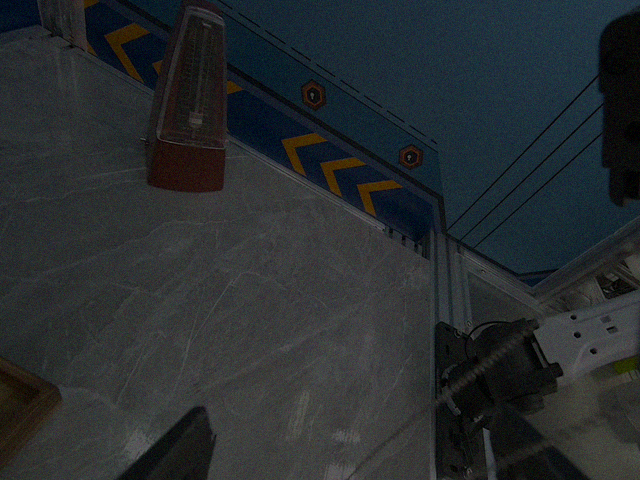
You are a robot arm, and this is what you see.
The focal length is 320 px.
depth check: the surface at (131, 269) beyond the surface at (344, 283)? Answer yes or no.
No.
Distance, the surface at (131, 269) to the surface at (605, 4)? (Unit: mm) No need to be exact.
633
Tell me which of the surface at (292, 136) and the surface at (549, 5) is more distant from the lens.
surface at (292, 136)
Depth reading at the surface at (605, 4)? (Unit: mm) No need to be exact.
363
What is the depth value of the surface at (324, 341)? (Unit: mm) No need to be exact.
400
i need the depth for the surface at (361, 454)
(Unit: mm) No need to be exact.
338
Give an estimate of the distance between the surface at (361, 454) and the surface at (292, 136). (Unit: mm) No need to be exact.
482
